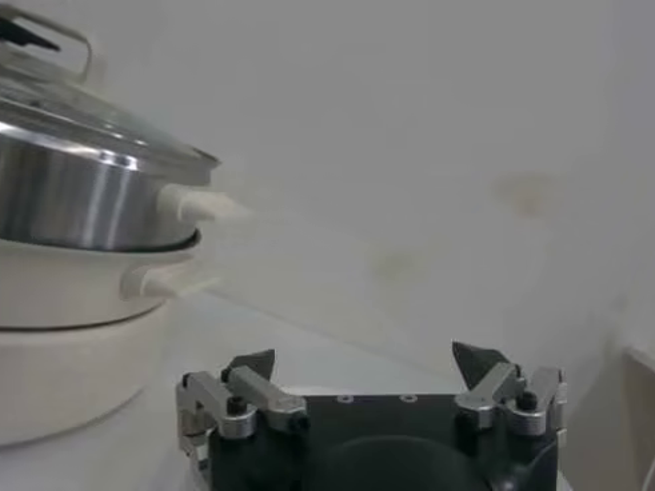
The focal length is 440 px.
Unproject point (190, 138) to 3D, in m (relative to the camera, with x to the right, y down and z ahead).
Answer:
(-0.216, -0.169, 0.704)

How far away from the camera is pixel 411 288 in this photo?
71.0cm

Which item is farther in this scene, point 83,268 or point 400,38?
point 400,38

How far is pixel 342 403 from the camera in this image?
0.527 feet

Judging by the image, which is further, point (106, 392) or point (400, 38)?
point (400, 38)

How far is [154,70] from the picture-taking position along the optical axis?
2.277 feet

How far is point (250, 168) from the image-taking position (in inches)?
27.76

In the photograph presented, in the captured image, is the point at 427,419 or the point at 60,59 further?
the point at 60,59

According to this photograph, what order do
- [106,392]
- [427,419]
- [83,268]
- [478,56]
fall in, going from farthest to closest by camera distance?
1. [478,56]
2. [106,392]
3. [83,268]
4. [427,419]

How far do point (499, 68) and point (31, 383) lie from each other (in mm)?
693

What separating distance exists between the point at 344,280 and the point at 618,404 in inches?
19.71

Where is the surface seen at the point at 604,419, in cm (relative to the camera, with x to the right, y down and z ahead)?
(46.5, 29.1, 70.5)

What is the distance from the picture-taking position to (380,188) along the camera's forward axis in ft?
2.29

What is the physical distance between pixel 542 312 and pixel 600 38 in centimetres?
43.3

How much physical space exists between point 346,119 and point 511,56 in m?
0.27

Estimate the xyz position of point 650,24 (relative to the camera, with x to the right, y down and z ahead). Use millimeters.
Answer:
(489, -334, 644)

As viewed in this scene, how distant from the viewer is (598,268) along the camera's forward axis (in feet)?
2.25

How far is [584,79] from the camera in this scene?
2.162 feet

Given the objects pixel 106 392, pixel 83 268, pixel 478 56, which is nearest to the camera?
pixel 83 268

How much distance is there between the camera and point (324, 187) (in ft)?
2.31

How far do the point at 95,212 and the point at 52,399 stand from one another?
0.427 feet

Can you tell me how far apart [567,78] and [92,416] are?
2.441 feet

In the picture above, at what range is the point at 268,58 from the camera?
686 mm
